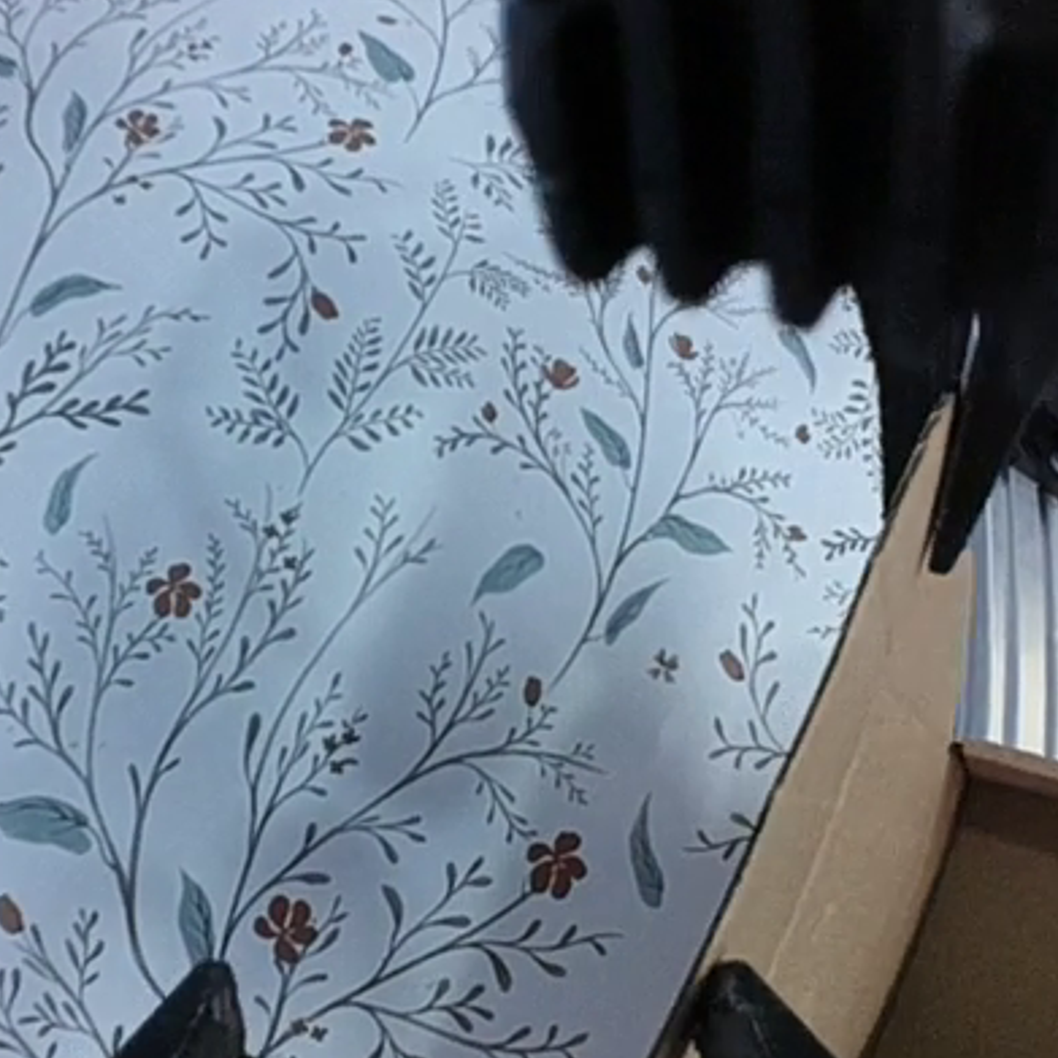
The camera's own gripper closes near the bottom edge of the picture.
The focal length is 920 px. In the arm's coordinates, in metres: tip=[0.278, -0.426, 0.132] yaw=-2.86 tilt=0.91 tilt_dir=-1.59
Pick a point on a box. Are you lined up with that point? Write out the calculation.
Box: pixel (1016, 937)
Going straight down, the gripper lands at: (285, 960)
Error right in the picture ≈ 0.198 m
Error up in the picture ≈ -0.005 m (measured in the arm's xy plane; from this camera angle, the point appears above the landing spot)
Picture right, in the arm's axes = (cos(yaw), sin(yaw)) = (cos(-2.86), sin(-2.86)) = (-0.961, -0.278)
Picture up, in the arm's axes = (-sin(yaw), cos(yaw)) = (0.278, -0.961)
Move = error right * picture right + error up * picture up = 0.198 * (-0.961, -0.278) + (-0.005) * (0.278, -0.961) = (-0.192, -0.050) m
New position = tip + move = (0.278, -0.426) + (-0.192, -0.050) = (0.086, -0.476) m
Distance to move = sqrt((-0.192)^2 + (-0.050)^2) = 0.198 m
Lined up (within 0.02 m)? 0.198 >= 0.02, so no
